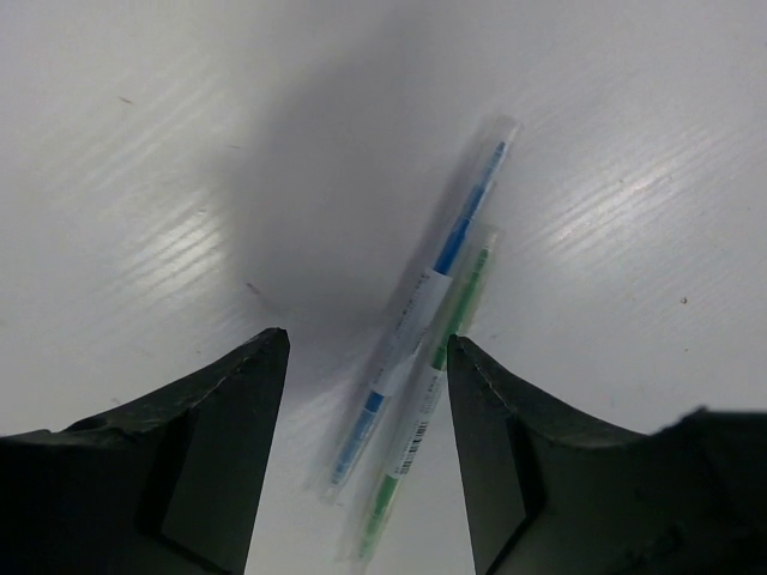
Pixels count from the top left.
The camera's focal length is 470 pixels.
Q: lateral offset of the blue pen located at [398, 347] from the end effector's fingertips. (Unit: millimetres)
11 mm right

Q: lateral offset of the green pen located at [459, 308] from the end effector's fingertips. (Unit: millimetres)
33 mm right

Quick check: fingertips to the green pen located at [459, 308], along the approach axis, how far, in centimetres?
2.1 cm

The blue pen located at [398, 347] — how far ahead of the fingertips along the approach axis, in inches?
0.4 in

